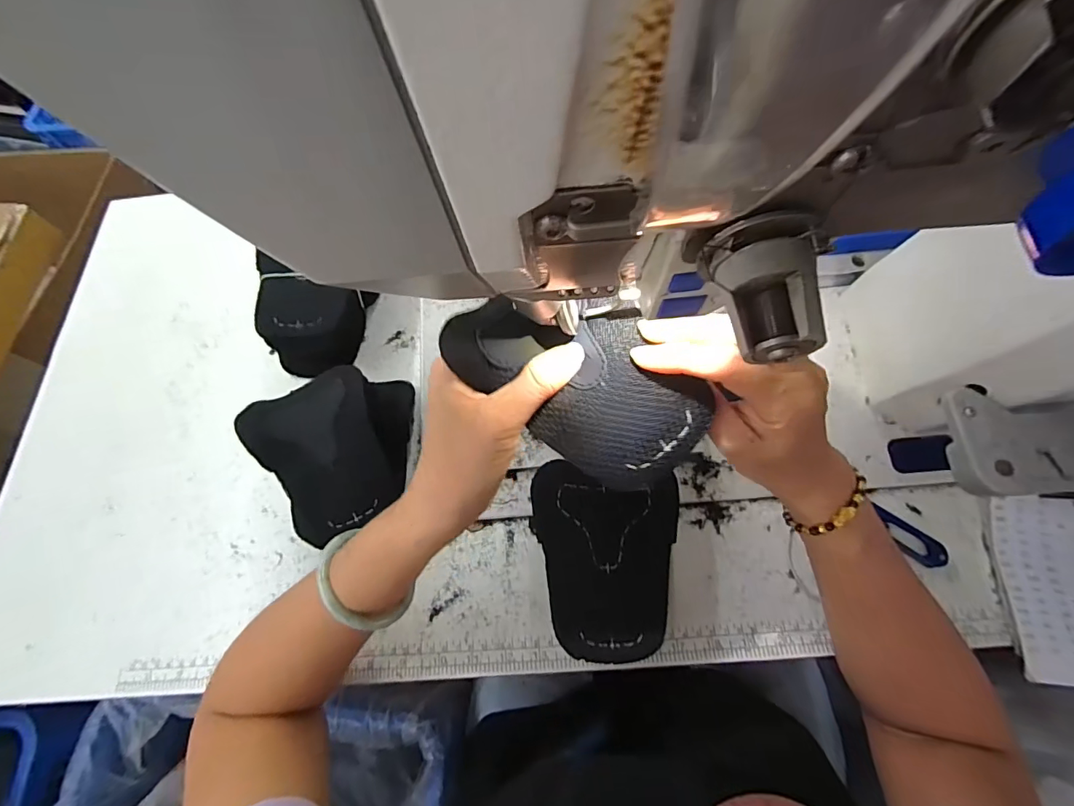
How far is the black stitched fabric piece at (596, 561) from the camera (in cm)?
36.2
